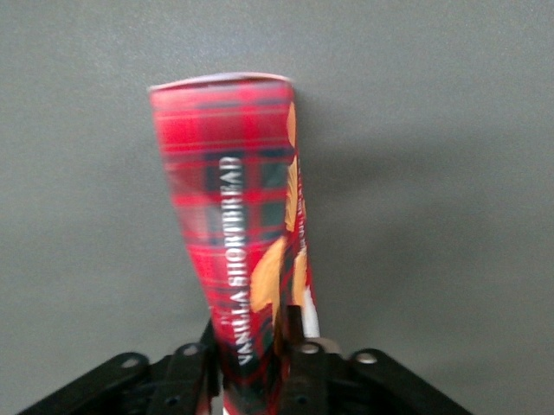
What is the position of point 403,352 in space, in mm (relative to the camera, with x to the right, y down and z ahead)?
(91, 103, 244)

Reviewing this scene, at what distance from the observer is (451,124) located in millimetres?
201

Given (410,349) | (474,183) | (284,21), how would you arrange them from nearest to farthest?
(284,21) < (474,183) < (410,349)

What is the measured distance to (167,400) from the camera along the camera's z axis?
8.5cm

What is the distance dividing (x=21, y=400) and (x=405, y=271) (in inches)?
11.71

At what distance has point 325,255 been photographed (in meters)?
0.223

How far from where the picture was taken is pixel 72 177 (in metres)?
0.206

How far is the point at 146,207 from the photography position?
0.697 ft

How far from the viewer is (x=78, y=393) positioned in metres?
0.094

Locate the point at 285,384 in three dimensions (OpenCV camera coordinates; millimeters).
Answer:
(2, 47, 91)

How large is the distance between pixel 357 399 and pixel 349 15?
7.30 inches

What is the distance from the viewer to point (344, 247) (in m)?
0.221

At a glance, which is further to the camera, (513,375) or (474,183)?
(513,375)

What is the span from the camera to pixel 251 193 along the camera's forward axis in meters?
0.110

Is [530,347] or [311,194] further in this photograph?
[530,347]

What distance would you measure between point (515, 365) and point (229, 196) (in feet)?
0.873

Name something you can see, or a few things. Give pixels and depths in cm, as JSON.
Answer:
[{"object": "box", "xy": [229, 190], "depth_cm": 10.8}]
